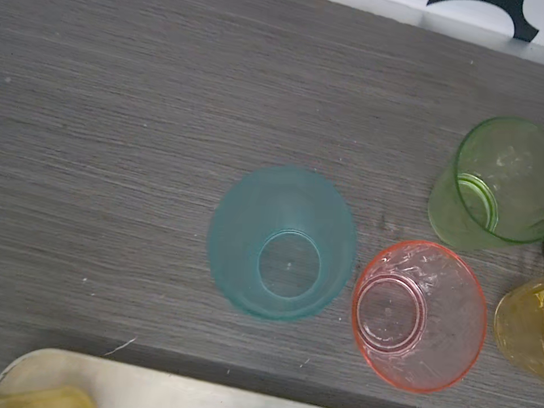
The range from the camera to pixel (x=156, y=94) is 0.37 metres.
When pixel (x=64, y=353) and pixel (x=279, y=17) are compared by distance to the camera, the closer is pixel (x=64, y=353).
The estimated distance from pixel (x=279, y=17) to pixel (x=441, y=55) is 0.16 metres.
Pixel (x=169, y=202) lies at roughly 0.34 metres from the camera.
